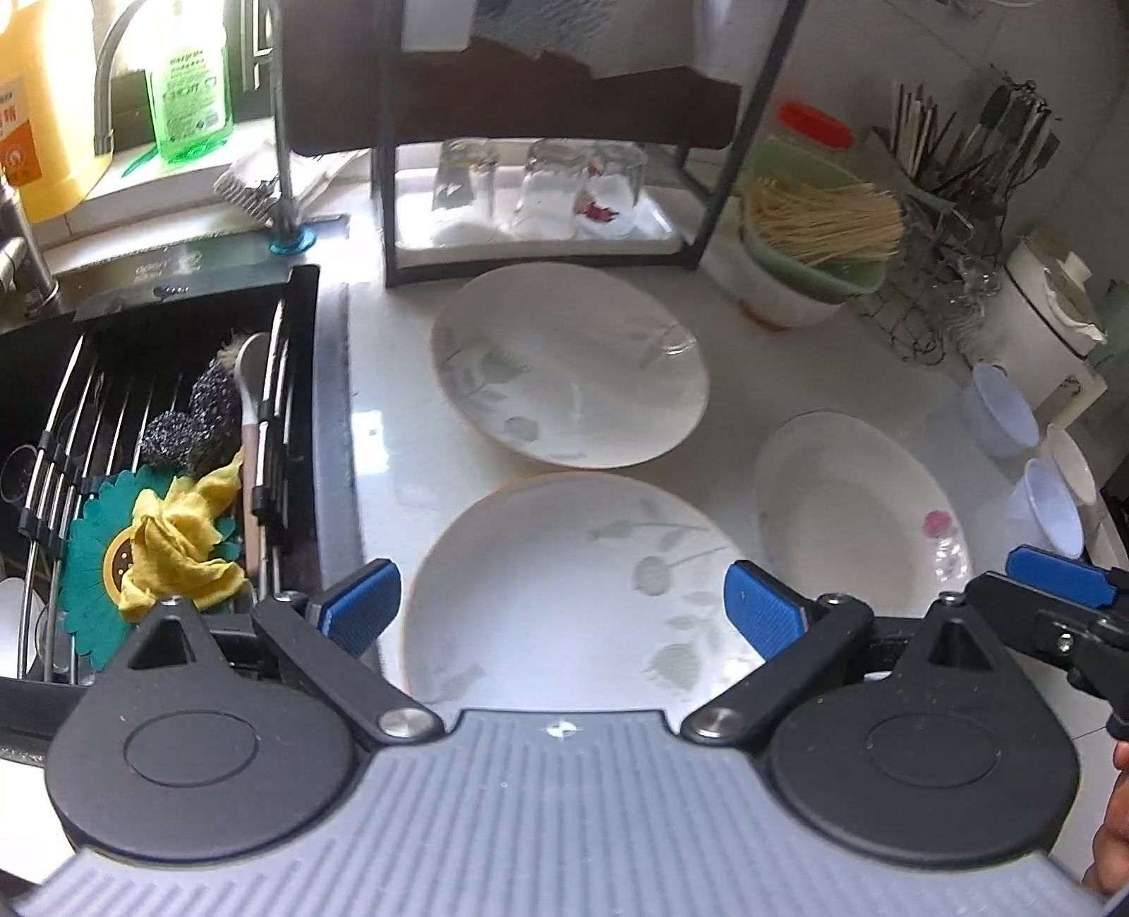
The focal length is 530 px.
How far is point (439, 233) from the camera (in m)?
0.424
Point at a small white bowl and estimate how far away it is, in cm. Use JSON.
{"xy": [1001, 424], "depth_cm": 40.9}
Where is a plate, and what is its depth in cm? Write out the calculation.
Pixel: (566, 364)
Endpoints: (447, 305), (693, 428)
Size in the image = sqrt((693 - 447)^2 + (428 - 305)^2) = 275 px
Real size: about 18.2 cm
Distance from the camera = focal length * real size / size in the image = 530 * 18.2 / 275 = 35.1 cm
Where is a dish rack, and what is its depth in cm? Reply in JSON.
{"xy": [135, 364], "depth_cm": 36.5}
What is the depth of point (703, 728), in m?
0.059
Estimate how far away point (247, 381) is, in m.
0.366
